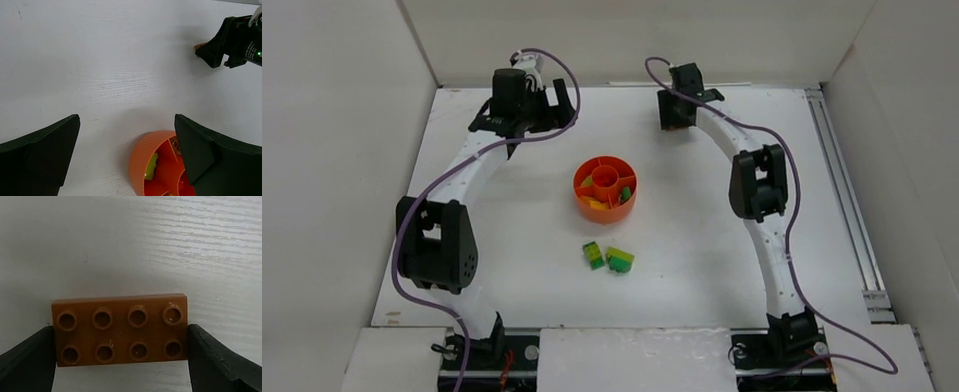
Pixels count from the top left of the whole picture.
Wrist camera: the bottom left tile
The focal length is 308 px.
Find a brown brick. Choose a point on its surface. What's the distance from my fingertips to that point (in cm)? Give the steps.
Where the fingertips would meet: at (122, 332), depth ~ 14.9 cm
Brown brick: at (118, 329), depth ~ 14.1 cm
Forward = object depth - fingertip depth = 14.1 - 14.9 = -0.8 cm
Right of the fingertips ~ -0.2 cm
Down from the fingertips ~ -0.2 cm
Total distance = sqrt(forward**2 + right**2 + down**2) = sqrt((-0.8)**2 + (-0.2)**2 + (-0.2)**2) = 0.8 cm
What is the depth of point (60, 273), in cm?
15.0
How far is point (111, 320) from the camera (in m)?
0.14
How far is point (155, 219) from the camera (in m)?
0.15
